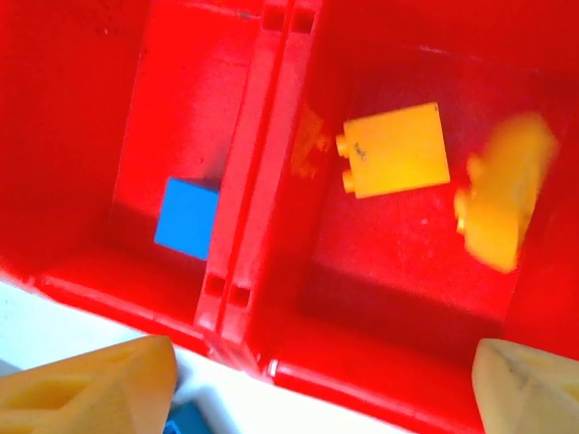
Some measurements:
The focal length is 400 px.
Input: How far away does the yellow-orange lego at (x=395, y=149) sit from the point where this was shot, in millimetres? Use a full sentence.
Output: The yellow-orange lego at (x=395, y=149) has a depth from the camera of 159 mm.
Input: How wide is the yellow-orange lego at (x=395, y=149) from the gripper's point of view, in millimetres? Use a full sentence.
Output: The yellow-orange lego at (x=395, y=149) measures 38 mm across.
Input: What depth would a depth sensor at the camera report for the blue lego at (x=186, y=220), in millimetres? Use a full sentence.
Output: The distance from the camera to the blue lego at (x=186, y=220) is 182 mm.
